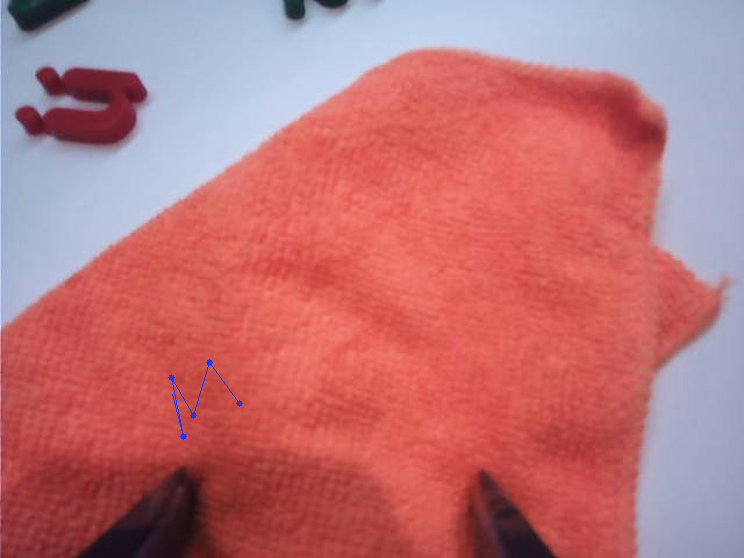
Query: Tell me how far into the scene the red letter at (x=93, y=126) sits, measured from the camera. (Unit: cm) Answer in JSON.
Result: {"answer_cm": 14.0}
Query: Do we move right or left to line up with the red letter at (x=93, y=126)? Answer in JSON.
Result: {"answer": "left"}
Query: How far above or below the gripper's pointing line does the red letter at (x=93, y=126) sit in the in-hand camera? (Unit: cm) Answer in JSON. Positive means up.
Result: {"up_cm": 4.7}
